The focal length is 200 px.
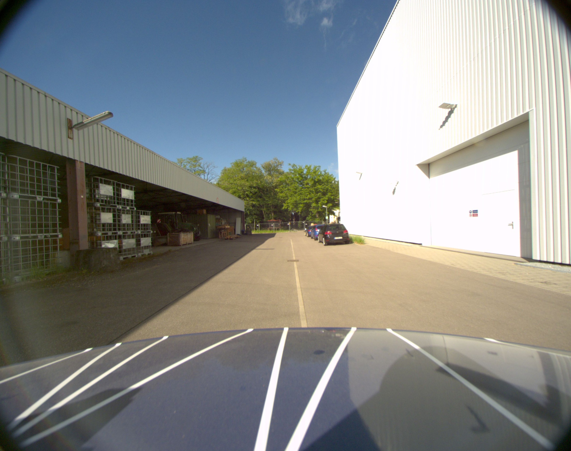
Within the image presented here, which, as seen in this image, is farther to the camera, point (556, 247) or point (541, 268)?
point (541, 268)

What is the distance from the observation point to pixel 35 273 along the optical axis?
5.81 metres

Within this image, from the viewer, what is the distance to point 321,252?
11.7 meters

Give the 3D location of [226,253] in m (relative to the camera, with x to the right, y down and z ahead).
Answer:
(-3.51, 1.51, 11.79)

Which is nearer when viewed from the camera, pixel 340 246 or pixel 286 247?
pixel 340 246

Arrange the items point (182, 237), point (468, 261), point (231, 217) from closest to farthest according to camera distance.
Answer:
point (468, 261) → point (182, 237) → point (231, 217)

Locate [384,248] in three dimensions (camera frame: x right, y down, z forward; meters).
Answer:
(5.55, 1.18, 11.38)

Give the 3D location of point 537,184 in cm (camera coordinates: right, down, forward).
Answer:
(692, -119, 553)

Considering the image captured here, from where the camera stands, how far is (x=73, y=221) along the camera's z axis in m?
7.11

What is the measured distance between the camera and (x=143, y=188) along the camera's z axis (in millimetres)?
17644

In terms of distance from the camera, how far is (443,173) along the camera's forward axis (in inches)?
384

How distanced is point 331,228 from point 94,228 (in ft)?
40.6

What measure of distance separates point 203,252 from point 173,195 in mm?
13265

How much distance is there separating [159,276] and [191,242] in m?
10.6

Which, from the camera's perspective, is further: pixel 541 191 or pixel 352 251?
pixel 352 251

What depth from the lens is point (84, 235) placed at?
7.25 m

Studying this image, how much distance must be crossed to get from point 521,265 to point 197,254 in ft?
45.0

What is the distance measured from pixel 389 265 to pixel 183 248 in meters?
13.0

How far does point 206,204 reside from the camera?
3125cm

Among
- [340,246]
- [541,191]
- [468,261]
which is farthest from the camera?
[340,246]

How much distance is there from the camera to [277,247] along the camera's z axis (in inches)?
594

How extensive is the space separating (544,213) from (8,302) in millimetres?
13494

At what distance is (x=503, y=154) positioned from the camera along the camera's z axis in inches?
275
